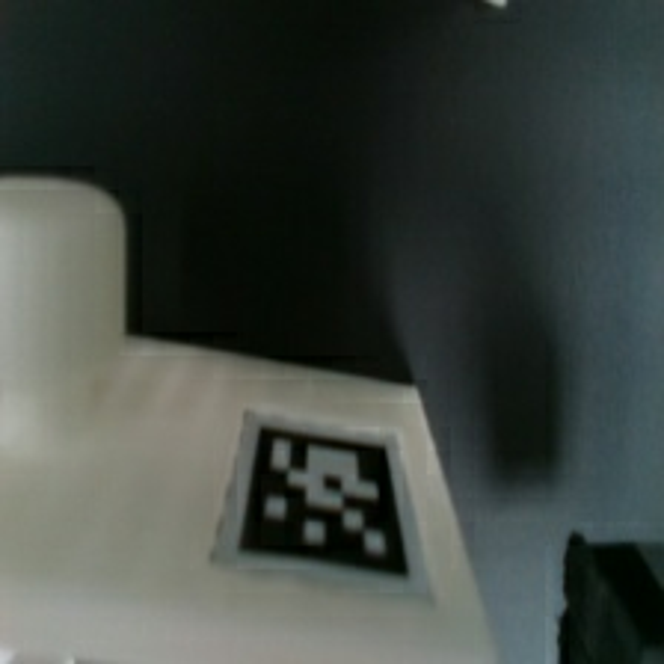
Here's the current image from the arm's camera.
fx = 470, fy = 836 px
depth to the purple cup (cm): not in this picture
tag pixel: <321, 496>
the spot at <114, 256> camera distance (cm): 6.5
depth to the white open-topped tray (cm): white open-topped tray not visible
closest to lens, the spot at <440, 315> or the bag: not in view
